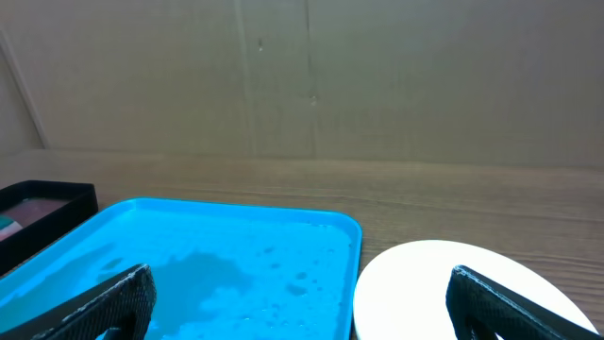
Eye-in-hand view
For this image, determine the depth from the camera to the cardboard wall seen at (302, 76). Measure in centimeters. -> 60.6 centimeters
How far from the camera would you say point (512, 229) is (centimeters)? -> 39.3 centimeters
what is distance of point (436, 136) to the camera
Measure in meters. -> 0.579 meters
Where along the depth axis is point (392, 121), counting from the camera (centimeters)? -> 59.1 centimeters
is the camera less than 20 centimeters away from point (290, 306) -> No
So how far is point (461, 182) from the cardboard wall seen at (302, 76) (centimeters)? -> 35.0 centimeters
